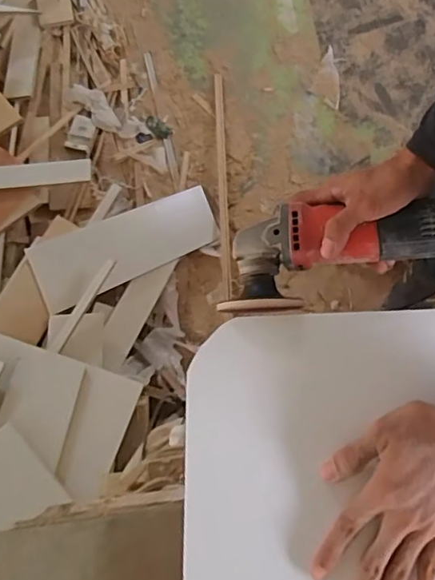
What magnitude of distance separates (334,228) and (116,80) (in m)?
1.13

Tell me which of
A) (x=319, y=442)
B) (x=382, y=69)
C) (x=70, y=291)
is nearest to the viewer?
(x=319, y=442)

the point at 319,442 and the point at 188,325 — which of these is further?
the point at 188,325

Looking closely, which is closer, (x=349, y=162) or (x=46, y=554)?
(x=46, y=554)

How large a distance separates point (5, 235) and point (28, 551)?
0.83 meters

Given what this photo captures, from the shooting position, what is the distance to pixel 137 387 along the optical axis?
1098 millimetres

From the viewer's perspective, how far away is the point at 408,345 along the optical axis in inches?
19.23

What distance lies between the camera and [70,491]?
1.01 meters

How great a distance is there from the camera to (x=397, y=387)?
490 millimetres

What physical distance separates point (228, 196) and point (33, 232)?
1.543 feet

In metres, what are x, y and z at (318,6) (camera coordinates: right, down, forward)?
(0.291, -0.818, 1.325)

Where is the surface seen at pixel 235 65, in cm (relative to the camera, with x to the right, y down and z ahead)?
(5.0, -63.4, 135.6)

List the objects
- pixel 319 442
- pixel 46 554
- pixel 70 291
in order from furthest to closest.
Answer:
pixel 70 291 > pixel 46 554 > pixel 319 442

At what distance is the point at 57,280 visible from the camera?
1152 millimetres

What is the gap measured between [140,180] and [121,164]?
6.5 centimetres

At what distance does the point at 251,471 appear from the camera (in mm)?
519

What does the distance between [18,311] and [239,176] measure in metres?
0.60

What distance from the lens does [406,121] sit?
4.298 feet

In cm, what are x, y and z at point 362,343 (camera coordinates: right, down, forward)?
(13.9, 4.6, 49.5)

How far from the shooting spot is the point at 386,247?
484mm

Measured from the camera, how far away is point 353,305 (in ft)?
4.19

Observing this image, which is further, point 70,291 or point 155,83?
point 155,83

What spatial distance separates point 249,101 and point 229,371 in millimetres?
1025
